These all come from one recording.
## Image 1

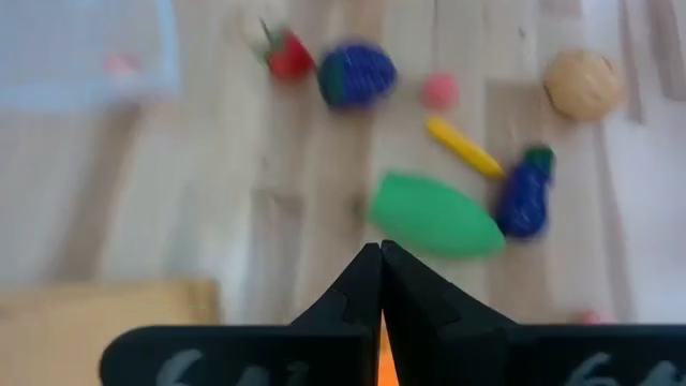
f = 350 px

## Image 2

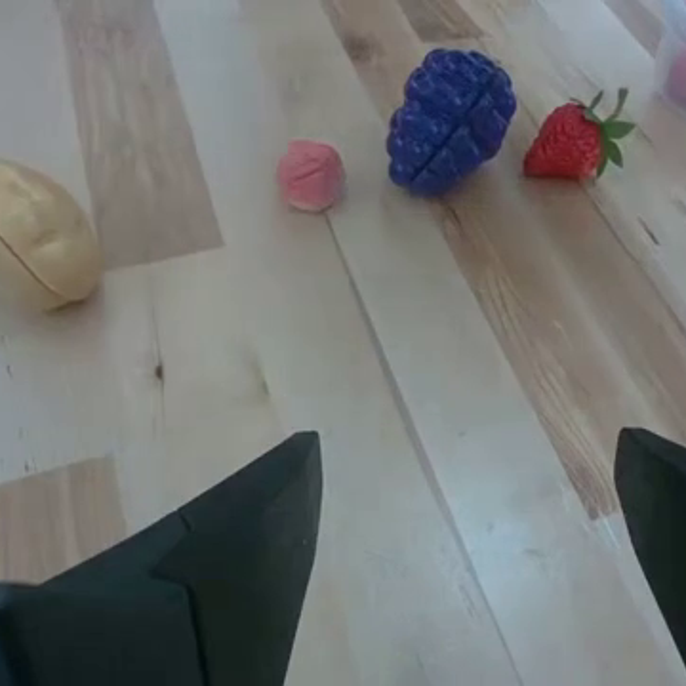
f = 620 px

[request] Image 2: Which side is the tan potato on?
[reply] left
